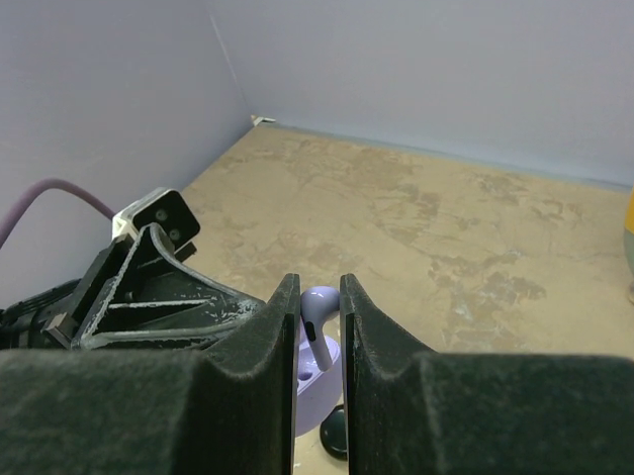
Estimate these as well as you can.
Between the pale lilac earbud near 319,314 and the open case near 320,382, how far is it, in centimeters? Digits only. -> 4.1
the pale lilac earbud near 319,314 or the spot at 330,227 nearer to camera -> pale lilac earbud near 319,314
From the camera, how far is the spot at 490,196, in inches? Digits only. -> 20.9
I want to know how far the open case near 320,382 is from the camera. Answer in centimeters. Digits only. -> 16.6
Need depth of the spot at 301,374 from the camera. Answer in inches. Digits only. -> 6.5
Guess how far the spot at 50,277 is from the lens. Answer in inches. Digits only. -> 24.8
